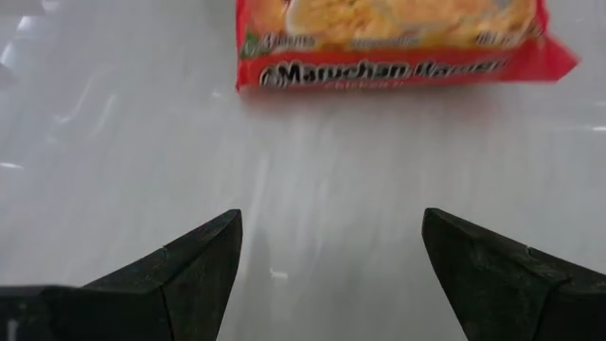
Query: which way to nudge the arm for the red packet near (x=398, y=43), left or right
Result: Right.
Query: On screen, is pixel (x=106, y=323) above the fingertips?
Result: No.
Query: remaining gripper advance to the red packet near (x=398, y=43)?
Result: 0.031 metres.
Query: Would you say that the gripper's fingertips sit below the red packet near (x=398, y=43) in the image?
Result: Yes.
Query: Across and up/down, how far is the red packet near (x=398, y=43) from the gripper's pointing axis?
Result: 0.025 metres right, then 0.062 metres up.
